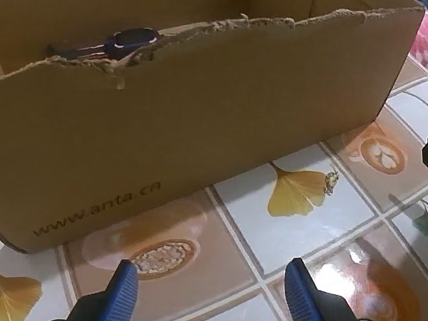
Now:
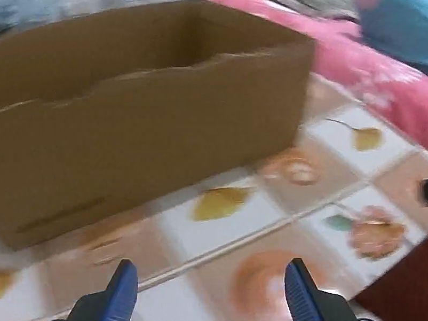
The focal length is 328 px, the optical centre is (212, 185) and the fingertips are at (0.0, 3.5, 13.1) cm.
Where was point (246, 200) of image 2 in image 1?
[328, 190]
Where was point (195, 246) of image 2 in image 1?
[273, 252]
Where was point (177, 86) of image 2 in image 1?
[267, 45]
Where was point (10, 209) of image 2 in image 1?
[20, 209]
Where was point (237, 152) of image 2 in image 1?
[315, 126]
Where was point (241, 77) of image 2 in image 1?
[339, 38]
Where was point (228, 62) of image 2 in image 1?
[333, 19]
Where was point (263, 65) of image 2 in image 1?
[369, 26]
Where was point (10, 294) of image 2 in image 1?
[30, 315]
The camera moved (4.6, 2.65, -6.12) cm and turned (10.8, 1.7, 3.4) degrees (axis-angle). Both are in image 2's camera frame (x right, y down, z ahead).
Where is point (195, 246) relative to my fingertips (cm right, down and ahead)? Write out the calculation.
Same point in image 1: (273, 252)
Lens distortion: small
With the camera's turn undone = (273, 252) rotated by (-10.8, -1.7, -3.4) degrees = (272, 315)
Parallax in x = 272 − 195 = 77 px
Pixels from centre = 272 − 212 = 60 px
Depth = (focal length × move right − pixels from centre × move ahead) / parallax = (328 × 4.6 − 60 × (-6.12)) / 77 = (1508.8 − (-367.2)) / 77 = 1876 / 77 = 24.4 cm
Right of the camera = (x − centre x) × depth / focal length = (195 − 212) × 24.4 / 328 = -1.3 cm
Down from the camera = (y − centre y) × depth / focal length = (246 − 185) × 24.4 / 328 = 4.5 cm
Offset = (right, down, depth) − fingertips = (-1.3, 4.5, 24.4) − (0.0, 3.5, 13.1) = (-1.3, 1.0, 11.3) cm
If I closed now, would that point be between the fingertips? no
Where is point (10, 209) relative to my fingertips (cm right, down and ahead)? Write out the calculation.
Same point in image 1: (20, 209)
Lens distortion: large, but it has little effect on this depth
With the camera's turn undone = (20, 209) rotated by (-10.8, -1.7, -3.4) degrees = (3, 286)
Parallax in y = 286 − 209 = 77 px
Pixels from centre = 286 − 185 = 101 px
Depth = (focal length × move down − pixels from centre × move ahead) / parallax = (328 × 2.65 − 101 × (-6.12)) / 77 = (869.2 − (-618.12)) / 77 = 1487.32 / 77 = 19.3 cm
Right of the camera ≈ -13.7 cm
Down from the camera ≈ 1.7 cm
Offset = (right, down, depth) − fingertips = (-13.7, 1.7, 19.3) − (0.0, 3.5, 13.1) = (-13.7, -1.8, 6.2) cm
If I closed now, would that point be between the fingertips? no
